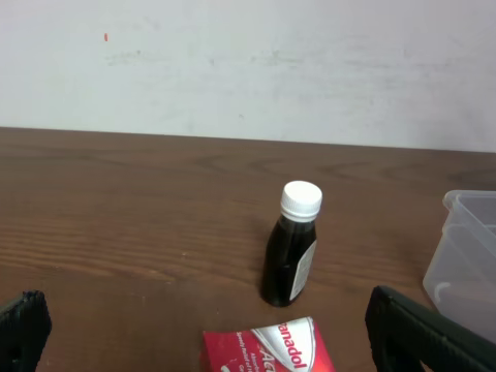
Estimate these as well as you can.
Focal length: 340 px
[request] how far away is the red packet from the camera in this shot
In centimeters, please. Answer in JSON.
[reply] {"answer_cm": 22.9}
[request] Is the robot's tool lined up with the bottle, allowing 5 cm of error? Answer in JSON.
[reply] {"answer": false}
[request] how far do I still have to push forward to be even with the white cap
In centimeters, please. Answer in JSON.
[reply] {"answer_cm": 15.7}
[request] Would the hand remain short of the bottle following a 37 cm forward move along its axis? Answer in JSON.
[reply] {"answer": false}
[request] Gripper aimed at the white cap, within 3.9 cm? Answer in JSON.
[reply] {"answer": false}
